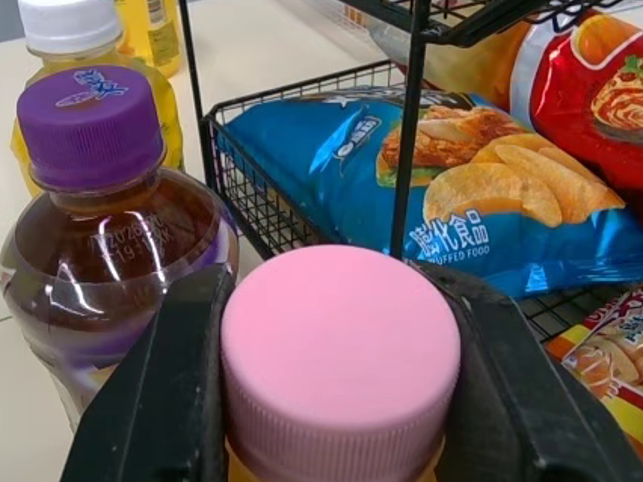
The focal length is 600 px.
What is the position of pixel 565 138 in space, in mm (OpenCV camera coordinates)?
(100, -43, 252)

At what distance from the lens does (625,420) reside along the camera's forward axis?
0.192 metres

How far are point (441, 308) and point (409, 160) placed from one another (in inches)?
3.47

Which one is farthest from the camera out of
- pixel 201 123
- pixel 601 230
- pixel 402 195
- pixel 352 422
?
pixel 201 123

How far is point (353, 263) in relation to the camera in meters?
0.084

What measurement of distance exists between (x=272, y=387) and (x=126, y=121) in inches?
2.88

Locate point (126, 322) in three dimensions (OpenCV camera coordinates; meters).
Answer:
(-0.043, 0.018, 0.130)

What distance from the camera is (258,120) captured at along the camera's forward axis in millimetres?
290

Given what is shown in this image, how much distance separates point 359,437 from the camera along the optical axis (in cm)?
6.5

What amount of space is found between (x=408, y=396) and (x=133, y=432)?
30 mm

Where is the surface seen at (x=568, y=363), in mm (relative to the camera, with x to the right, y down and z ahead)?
(85, 42, 212)

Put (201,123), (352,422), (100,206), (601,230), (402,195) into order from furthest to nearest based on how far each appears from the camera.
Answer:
1. (201,123)
2. (601,230)
3. (402,195)
4. (100,206)
5. (352,422)

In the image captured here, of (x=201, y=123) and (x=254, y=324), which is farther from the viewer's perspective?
(x=201, y=123)

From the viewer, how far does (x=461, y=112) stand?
0.254 m

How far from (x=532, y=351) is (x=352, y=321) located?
0.070ft

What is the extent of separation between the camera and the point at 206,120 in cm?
31.3

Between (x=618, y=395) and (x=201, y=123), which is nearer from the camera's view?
(x=618, y=395)

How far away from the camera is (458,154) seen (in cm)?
22.3

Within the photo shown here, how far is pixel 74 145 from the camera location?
0.115 metres

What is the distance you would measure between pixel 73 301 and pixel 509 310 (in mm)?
93

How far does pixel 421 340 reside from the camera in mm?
74

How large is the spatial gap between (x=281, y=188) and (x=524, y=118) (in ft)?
0.367

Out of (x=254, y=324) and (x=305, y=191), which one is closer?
(x=254, y=324)
